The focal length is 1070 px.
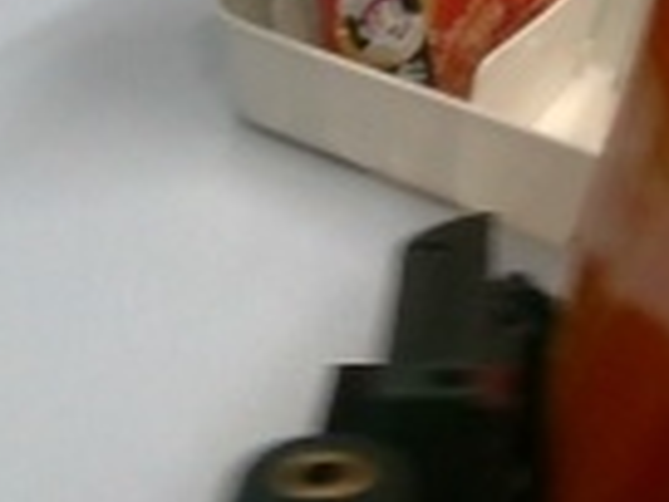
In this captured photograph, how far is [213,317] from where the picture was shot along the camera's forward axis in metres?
0.351

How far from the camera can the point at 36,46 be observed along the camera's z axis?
46.9 cm

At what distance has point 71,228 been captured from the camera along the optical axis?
1.253 feet

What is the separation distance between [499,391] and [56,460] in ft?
0.806

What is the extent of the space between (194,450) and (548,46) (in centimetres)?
20.8

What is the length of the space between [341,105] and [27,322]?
0.431 ft

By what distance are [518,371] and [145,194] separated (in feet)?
1.064

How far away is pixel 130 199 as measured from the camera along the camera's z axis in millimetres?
395

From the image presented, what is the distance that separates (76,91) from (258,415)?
18.6 cm

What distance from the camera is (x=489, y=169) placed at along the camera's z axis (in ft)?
1.218

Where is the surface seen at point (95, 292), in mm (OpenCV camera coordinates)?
(-76, 14, 357)

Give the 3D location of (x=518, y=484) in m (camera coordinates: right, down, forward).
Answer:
(0.015, 0.019, 0.085)

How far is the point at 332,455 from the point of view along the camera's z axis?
75 mm

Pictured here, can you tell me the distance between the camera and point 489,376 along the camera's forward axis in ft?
0.269

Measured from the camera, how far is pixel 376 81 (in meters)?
0.372

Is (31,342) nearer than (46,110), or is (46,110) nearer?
(31,342)

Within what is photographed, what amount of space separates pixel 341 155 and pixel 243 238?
56 millimetres

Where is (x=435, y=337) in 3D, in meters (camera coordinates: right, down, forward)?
(0.009, 0.007, 0.088)

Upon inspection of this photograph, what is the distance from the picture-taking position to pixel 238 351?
1.117ft
